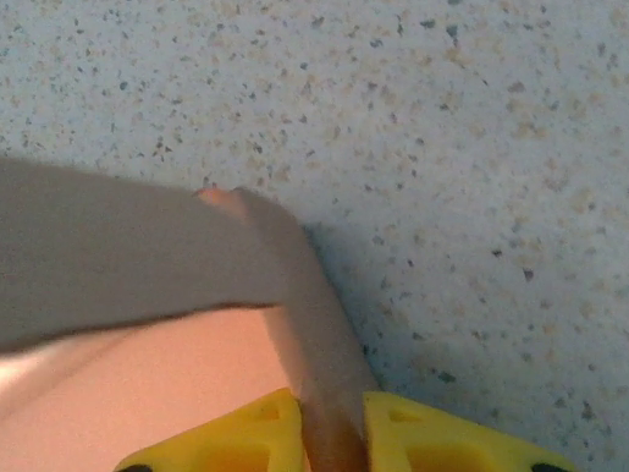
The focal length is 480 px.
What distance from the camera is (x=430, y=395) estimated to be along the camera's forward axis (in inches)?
4.54

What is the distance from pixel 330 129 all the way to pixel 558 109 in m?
0.058

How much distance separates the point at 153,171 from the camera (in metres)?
0.156

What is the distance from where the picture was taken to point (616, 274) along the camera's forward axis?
0.102 meters

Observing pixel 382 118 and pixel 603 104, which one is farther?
pixel 382 118

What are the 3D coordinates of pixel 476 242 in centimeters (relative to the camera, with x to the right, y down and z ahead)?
(3.9, 0.2, 11.5)

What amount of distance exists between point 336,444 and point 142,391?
0.266 ft

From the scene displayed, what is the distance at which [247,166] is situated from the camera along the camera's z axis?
0.466 feet

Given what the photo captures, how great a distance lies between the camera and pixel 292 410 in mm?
80

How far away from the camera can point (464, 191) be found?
117mm

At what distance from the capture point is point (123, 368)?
148mm

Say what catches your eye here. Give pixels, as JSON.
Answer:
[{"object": "paper box", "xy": [87, 270]}]

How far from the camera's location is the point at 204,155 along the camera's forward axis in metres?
0.148

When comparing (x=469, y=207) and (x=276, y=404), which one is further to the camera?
(x=469, y=207)

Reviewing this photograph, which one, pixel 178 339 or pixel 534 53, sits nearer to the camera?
pixel 534 53

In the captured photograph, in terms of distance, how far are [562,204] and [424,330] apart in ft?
0.144

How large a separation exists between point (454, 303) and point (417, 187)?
31 mm

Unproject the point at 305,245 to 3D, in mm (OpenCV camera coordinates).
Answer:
(-2, 2, 124)
